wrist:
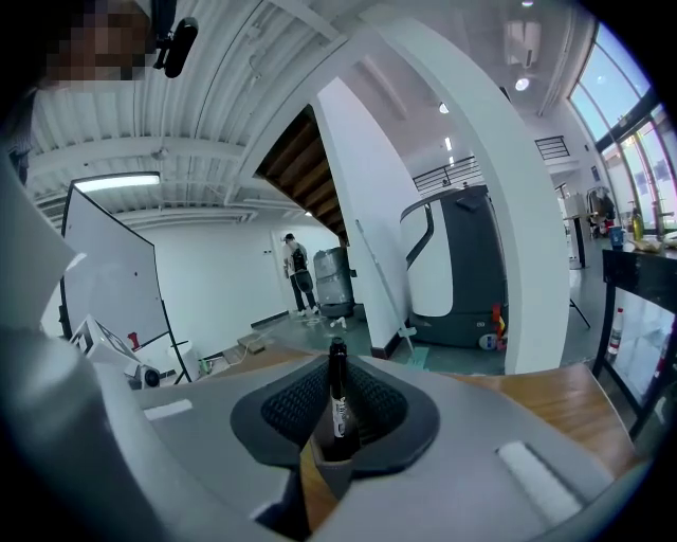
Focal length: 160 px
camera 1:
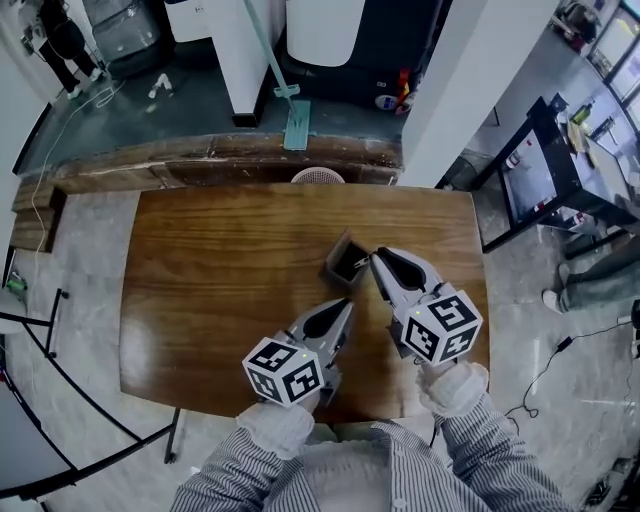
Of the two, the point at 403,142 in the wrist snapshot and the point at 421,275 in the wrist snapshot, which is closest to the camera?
It looks like the point at 421,275 in the wrist snapshot is nearer.

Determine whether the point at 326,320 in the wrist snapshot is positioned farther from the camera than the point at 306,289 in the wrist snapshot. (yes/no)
No.

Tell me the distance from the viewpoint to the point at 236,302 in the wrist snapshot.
About 2.74 meters.

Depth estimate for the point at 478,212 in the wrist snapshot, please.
Roughly 0.70 meters from the viewpoint.

